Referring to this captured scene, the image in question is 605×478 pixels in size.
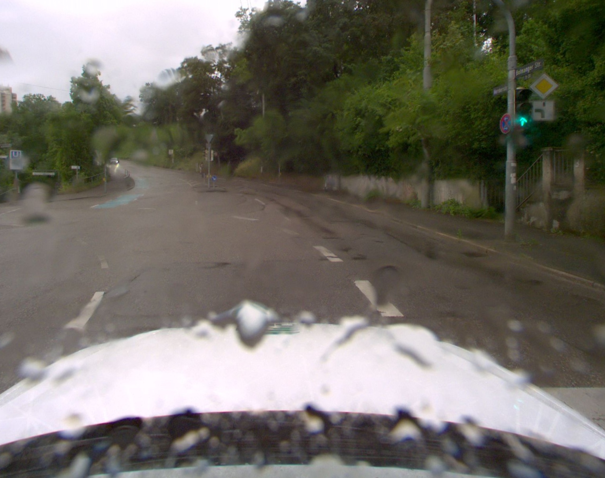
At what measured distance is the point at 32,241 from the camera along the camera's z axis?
30.7 ft

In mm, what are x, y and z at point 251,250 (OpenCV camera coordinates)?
(-1092, 207, 7917)

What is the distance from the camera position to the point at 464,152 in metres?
13.1

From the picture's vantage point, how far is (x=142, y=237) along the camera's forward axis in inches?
379

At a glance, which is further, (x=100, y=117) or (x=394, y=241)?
(x=100, y=117)

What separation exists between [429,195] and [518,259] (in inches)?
335

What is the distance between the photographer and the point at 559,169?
9.86 meters

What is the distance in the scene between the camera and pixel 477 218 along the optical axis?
491 inches

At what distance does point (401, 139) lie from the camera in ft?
53.5

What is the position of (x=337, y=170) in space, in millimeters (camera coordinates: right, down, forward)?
(2403, -4886, 27506)

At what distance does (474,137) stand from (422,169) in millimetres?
3957

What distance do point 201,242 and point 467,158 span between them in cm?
924

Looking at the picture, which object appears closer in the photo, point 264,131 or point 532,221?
point 532,221

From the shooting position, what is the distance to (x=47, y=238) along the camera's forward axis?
388 inches

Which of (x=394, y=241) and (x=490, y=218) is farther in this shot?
(x=490, y=218)

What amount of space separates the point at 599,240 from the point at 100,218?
14.8 metres

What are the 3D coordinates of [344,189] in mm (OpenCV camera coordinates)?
(2718, -3392, 26233)

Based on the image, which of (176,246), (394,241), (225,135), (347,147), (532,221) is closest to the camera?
(176,246)

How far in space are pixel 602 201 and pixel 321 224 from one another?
6543mm

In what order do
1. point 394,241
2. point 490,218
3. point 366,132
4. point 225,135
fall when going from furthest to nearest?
point 225,135, point 366,132, point 490,218, point 394,241

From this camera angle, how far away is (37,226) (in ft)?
40.2

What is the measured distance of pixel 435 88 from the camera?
12907 millimetres

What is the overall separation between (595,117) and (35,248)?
12.8m
